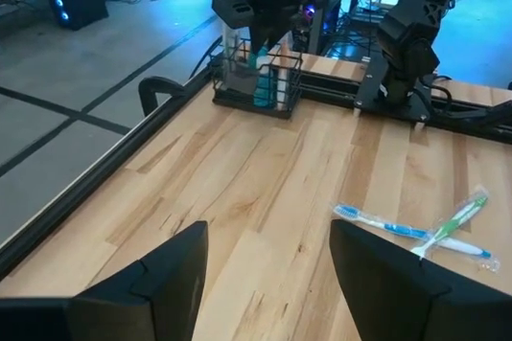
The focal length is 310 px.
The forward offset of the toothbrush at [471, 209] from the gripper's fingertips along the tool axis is 272mm.
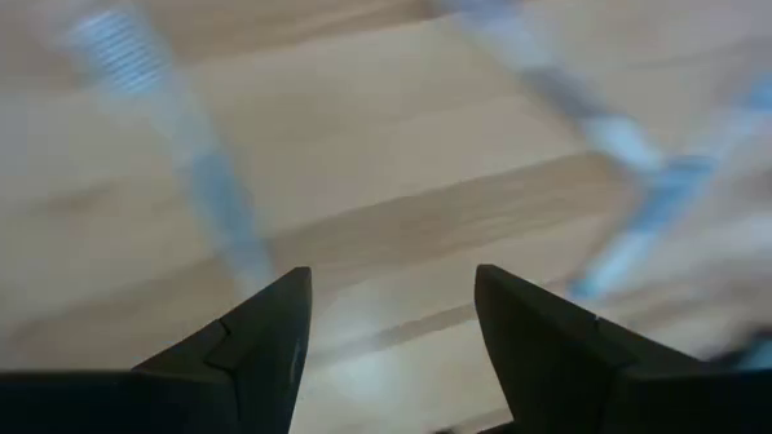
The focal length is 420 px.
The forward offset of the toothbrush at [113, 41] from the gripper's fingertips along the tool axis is 83mm.
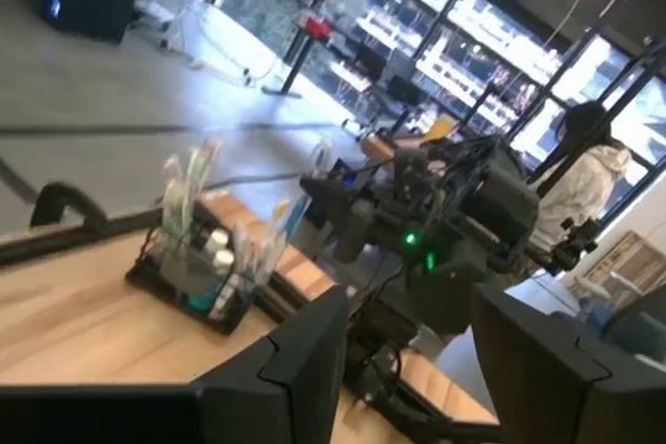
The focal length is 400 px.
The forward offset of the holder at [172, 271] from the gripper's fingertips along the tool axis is 332mm.
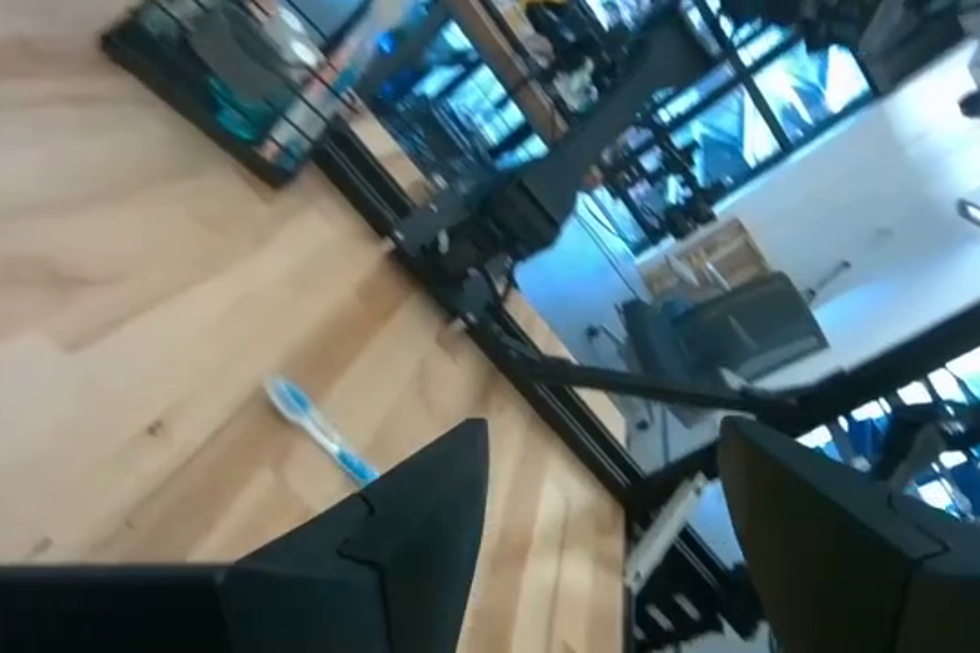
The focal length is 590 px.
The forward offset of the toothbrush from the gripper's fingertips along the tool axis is 247mm.
